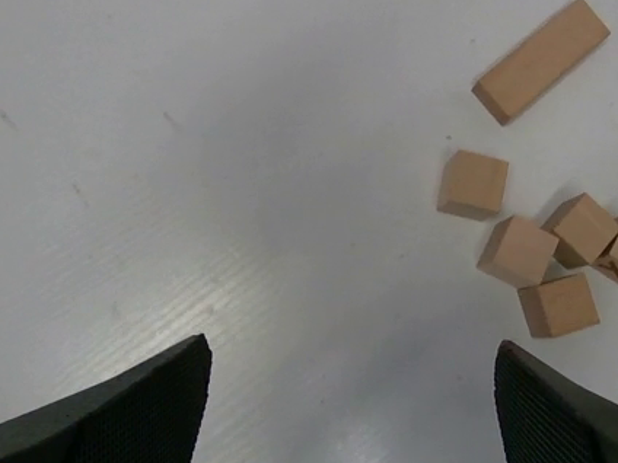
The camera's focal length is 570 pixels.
Can you estimate how wide the elongated block at x=575, y=31 actually is?
A. 3.1 centimeters B. 1.6 centimeters C. 11.7 centimeters D. 6.0 centimeters
-> A.
